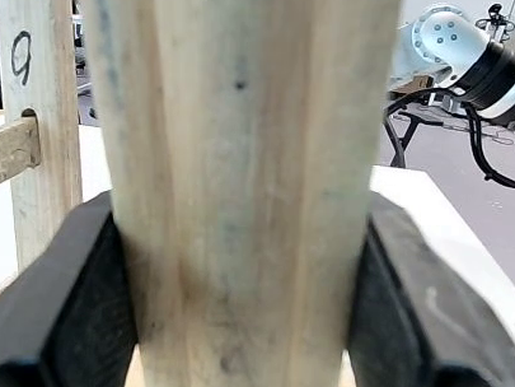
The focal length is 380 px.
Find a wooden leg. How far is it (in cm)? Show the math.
Position in the image: (37, 75)
Edges: (4, 98), (75, 92)
Size in pixels = √((75 - 4)² + (98 - 92)²) = 71 px
Real size ≈ 3.6 cm
Depth = focal length · real size / size in pixels = 380 · 3.6 / 71 = 19.3 cm
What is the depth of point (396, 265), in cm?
6.0
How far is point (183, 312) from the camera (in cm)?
7.5
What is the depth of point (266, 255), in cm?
6.7
